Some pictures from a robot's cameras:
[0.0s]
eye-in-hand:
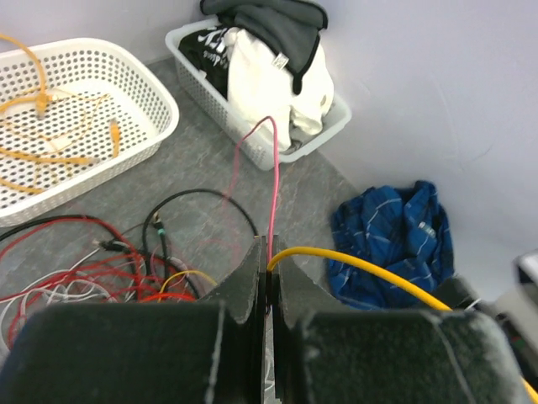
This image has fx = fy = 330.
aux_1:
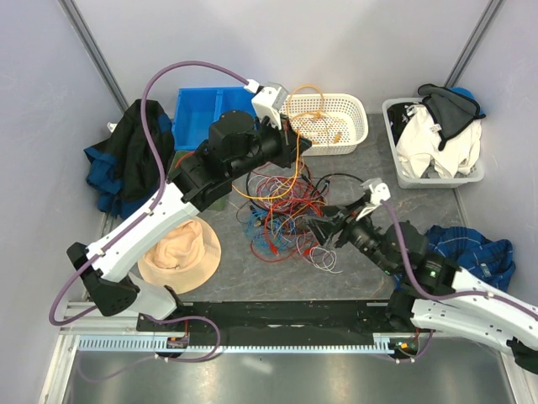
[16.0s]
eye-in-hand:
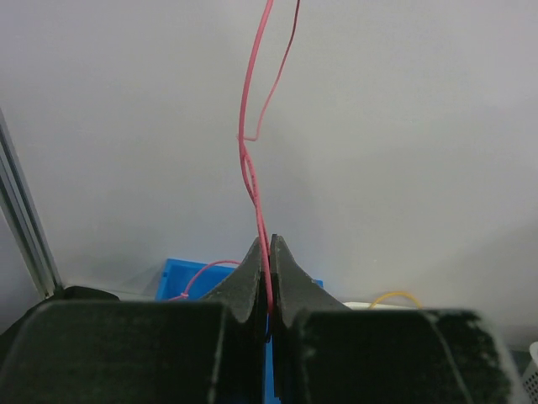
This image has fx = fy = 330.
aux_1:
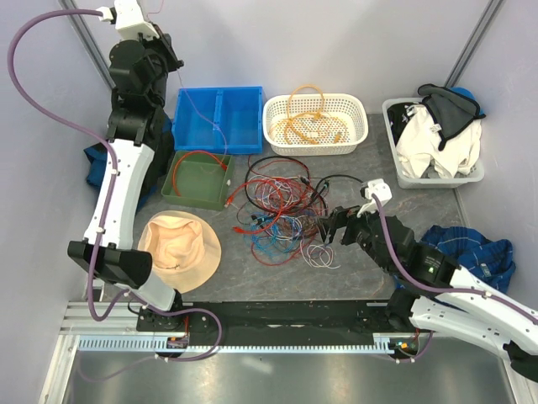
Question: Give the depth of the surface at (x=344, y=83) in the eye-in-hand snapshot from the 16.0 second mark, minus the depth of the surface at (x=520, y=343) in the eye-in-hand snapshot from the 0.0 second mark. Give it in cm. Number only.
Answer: 20

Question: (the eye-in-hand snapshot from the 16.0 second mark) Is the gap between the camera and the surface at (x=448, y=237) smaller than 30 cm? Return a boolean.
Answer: False

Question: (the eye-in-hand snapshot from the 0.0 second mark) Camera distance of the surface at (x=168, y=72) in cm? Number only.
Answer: 71

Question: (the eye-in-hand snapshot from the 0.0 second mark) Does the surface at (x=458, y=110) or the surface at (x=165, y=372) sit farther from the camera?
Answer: surface at (x=458, y=110)

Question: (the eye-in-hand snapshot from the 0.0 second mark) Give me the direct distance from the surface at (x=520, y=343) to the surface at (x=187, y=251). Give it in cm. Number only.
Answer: 45

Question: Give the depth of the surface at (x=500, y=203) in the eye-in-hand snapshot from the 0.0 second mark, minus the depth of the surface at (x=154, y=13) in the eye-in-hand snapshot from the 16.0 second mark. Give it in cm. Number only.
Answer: 26

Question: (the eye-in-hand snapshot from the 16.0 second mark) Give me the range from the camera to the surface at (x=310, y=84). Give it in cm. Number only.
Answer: 40

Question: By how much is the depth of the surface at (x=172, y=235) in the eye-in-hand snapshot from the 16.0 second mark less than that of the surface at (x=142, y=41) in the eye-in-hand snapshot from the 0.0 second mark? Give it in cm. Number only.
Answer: 10

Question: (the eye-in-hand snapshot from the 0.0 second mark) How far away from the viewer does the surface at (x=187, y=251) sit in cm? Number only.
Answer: 55

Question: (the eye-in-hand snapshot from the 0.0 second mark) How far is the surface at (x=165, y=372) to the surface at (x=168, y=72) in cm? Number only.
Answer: 78

